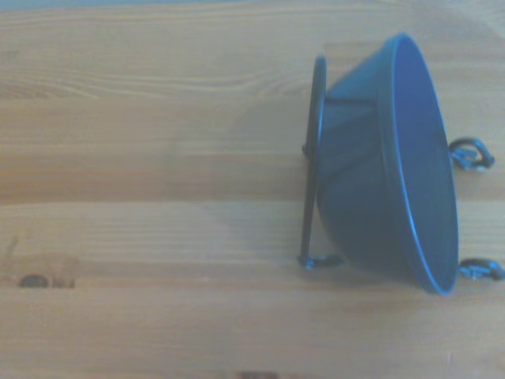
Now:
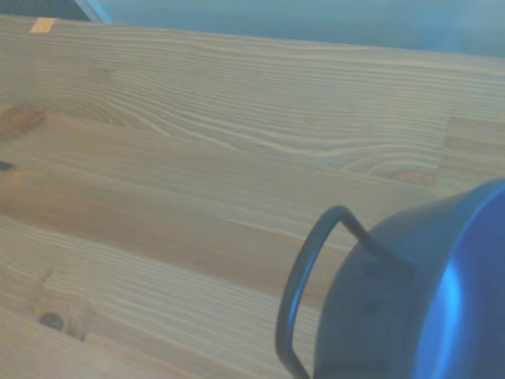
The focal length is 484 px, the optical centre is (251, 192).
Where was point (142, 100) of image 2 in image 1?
[59, 73]
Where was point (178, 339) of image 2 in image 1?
[166, 256]
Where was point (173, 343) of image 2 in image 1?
[162, 260]
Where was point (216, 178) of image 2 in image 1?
[156, 124]
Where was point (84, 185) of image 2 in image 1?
[23, 158]
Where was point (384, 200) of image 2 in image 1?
[299, 111]
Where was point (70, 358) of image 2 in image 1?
[66, 305]
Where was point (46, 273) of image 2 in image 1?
[11, 243]
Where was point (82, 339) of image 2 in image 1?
[72, 286]
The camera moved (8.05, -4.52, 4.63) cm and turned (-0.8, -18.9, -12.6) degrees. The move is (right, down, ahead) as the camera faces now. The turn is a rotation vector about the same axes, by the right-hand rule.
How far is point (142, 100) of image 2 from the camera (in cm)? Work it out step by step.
Match in image 1: (59, 73)
Lens distortion: small
With the camera's turn undone = (59, 73) rotated by (0.8, 18.9, 12.6) degrees = (255, 53)
Disparity in x = 255 - 142 = 113 px
Pixels from centre = 255 - 251 = 4 px
Depth = (focal length × move right - pixels from centre × move ahead) / disparity = (484 × 8.05 - 4 × 4.63) / 113 = (3896.2 - 18.52) / 113 = 3877.68 / 113 = 34.3 cm
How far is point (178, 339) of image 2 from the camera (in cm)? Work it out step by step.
Match in image 1: (166, 256)
Lens distortion: small
With the camera's turn undone = (166, 256) rotated by (0.8, 18.9, 12.6) degrees = (315, 246)
Disparity in x = 315 - 178 = 137 px
Pixels from centre = 315 - 251 = 64 px
Depth = (focal length × move right - pixels from centre × move ahead) / disparity = (484 × 8.05 - 64 × 4.63) / 137 = (3896.2 - 296.32) / 137 = 3599.88 / 137 = 26.3 cm
